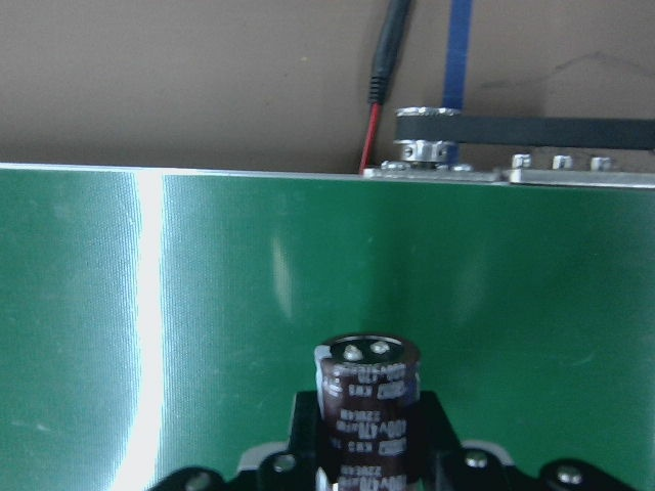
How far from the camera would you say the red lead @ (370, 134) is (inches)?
I'd estimate 10.1 inches.
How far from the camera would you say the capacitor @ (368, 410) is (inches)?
I'd estimate 4.9 inches.
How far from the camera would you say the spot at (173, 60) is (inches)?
I'd estimate 10.2 inches.
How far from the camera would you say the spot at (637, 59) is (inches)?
I'd estimate 9.8 inches.
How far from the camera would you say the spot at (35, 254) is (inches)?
I'd estimate 8.2 inches.
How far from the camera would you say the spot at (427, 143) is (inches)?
I'd estimate 8.4 inches.
